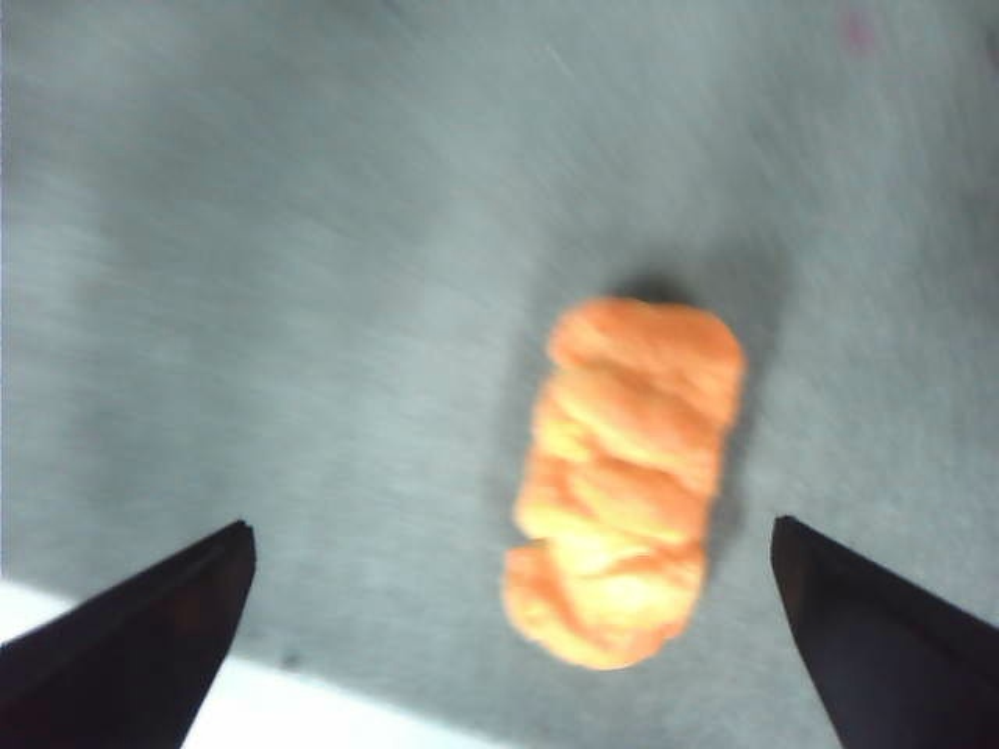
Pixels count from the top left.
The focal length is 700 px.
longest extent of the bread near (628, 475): 112 millimetres
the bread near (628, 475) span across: 59 millimetres
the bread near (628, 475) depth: 207 millimetres
